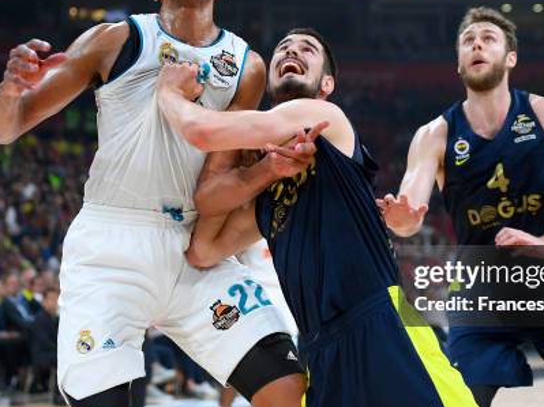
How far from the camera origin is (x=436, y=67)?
102ft

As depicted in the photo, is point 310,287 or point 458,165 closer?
point 310,287

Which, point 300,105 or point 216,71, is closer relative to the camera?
point 300,105

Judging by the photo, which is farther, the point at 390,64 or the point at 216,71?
the point at 390,64

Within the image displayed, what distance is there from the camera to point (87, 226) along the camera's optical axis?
14.6 feet

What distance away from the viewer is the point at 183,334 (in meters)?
4.44

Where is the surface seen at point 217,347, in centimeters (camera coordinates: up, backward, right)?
(-58, -433, -22)

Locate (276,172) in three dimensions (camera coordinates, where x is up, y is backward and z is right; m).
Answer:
(0.11, -3.72, 0.01)

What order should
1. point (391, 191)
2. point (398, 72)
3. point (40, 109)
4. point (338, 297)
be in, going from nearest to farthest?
point (338, 297) < point (40, 109) < point (391, 191) < point (398, 72)

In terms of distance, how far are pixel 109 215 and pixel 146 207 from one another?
16 cm

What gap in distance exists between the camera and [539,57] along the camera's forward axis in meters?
30.9

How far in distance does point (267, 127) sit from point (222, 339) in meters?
1.00

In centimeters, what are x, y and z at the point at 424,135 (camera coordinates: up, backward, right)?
(32, -499, 71)

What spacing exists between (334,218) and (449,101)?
86.0 feet

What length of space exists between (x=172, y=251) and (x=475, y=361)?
4.72 ft

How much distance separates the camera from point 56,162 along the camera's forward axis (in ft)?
71.9

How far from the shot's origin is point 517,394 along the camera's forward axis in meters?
13.3

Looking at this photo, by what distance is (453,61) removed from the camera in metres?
30.9

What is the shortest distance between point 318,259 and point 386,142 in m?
25.9

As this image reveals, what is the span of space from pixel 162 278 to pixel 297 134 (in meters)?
1.02

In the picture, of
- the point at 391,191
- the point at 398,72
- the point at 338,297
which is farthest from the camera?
the point at 398,72

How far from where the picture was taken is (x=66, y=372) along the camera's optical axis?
416cm

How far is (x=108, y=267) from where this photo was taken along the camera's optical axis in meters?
4.34
